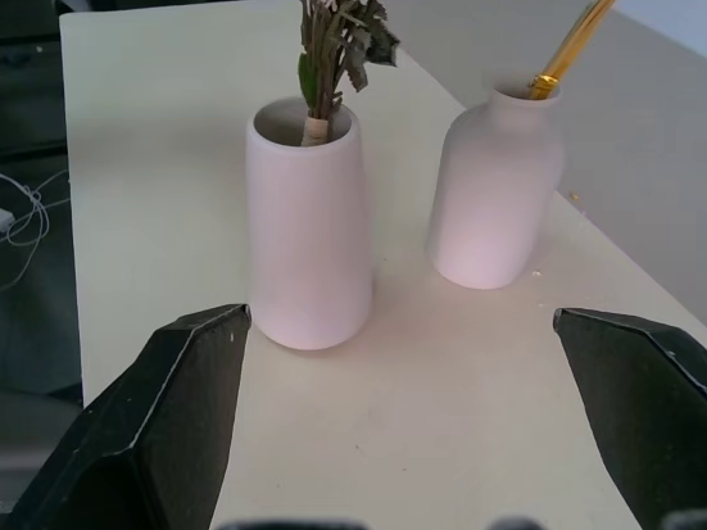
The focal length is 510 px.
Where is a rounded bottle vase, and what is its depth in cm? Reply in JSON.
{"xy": [492, 189], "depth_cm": 28.8}
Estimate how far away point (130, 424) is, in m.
0.06
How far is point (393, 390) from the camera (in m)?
0.30
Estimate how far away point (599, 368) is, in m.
0.09
